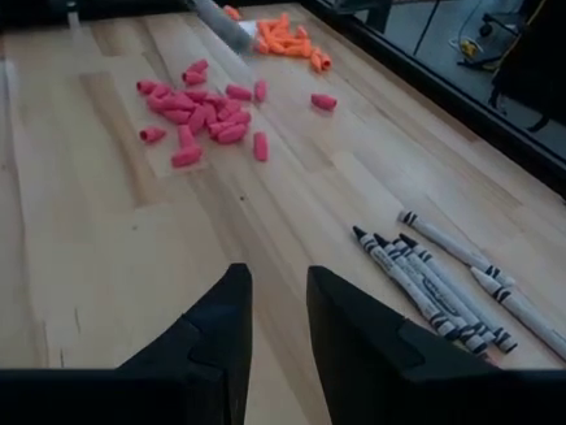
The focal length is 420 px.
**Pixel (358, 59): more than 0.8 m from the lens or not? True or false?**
false

